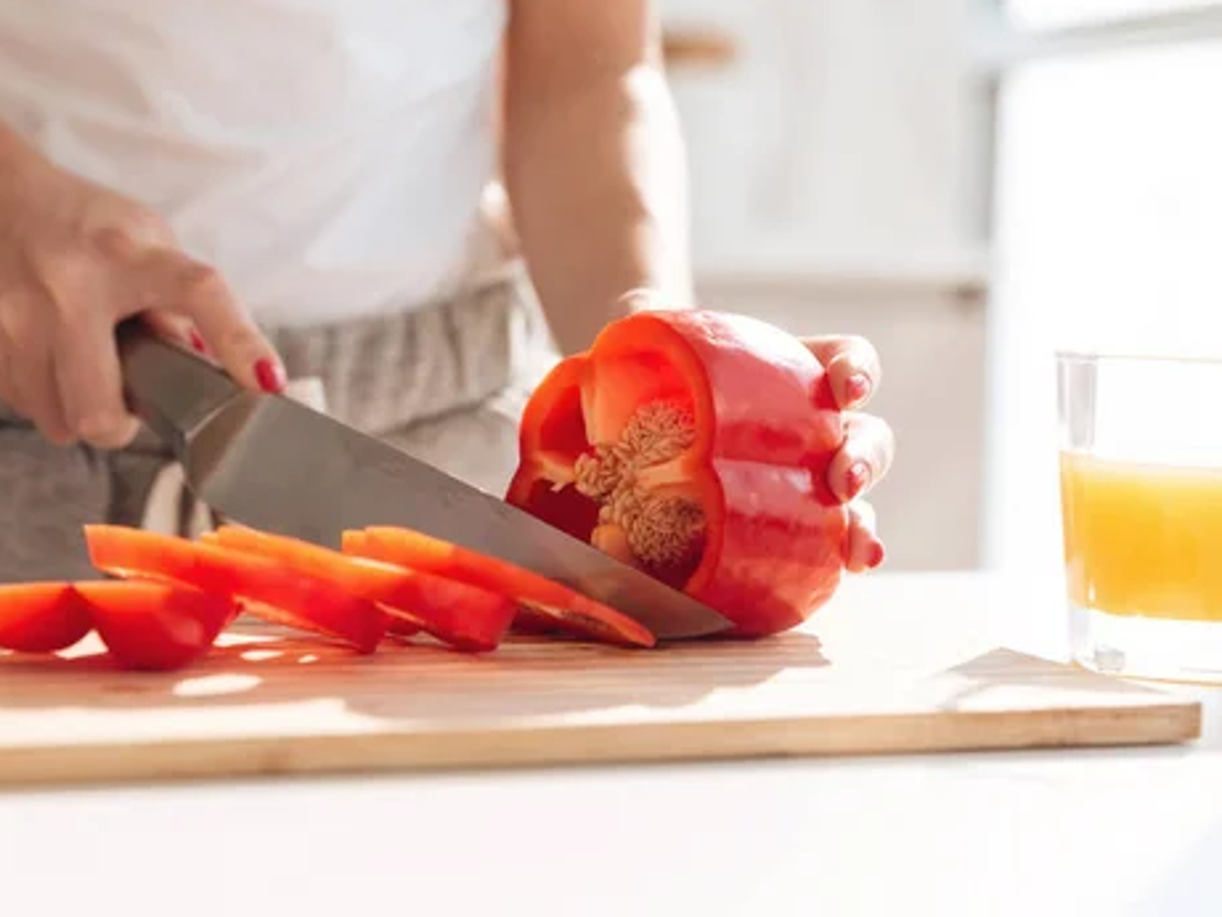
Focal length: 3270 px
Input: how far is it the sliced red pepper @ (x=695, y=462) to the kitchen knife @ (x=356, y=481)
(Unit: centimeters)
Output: 10.4 cm
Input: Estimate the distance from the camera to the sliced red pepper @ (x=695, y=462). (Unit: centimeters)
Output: 96.7 cm
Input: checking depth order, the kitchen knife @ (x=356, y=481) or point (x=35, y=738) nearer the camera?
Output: point (x=35, y=738)
